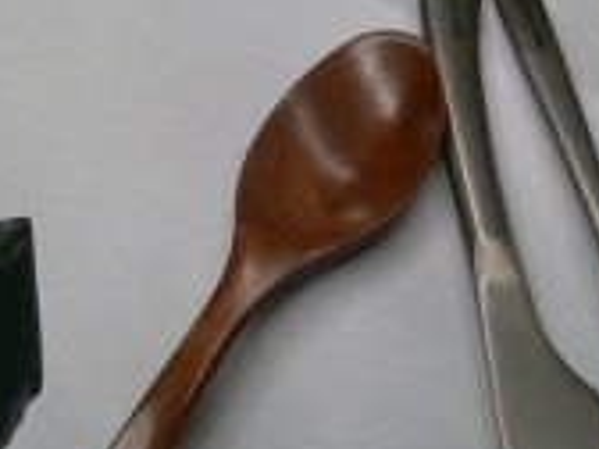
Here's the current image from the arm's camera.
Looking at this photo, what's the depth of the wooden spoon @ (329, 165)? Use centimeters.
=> 17.0 cm
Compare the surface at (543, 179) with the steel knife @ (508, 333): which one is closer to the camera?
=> the steel knife @ (508, 333)
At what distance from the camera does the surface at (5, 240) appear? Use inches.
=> 3.2 in
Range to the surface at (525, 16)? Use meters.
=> 0.205 m
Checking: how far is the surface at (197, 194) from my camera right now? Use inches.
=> 7.4 in
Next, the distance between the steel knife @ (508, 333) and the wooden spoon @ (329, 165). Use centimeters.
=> 5.2 cm
